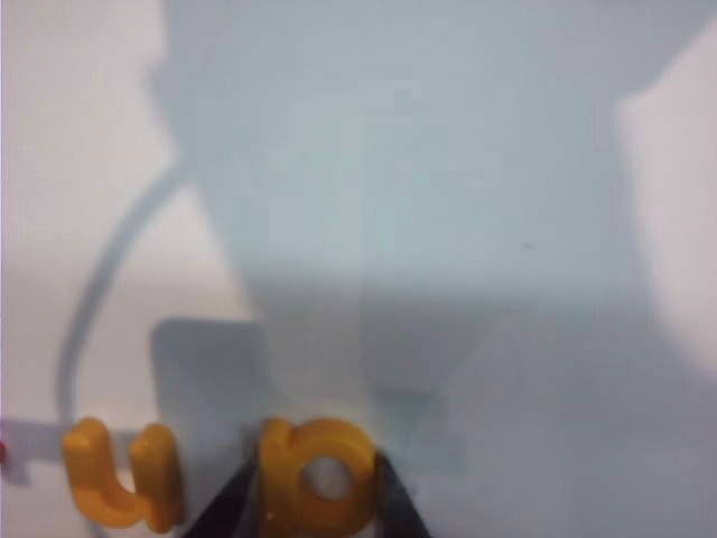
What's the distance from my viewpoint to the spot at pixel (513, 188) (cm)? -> 8.0 centimetres
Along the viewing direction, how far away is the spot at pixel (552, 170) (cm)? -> 7.9 centimetres
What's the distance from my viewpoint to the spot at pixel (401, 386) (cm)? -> 9.4 centimetres
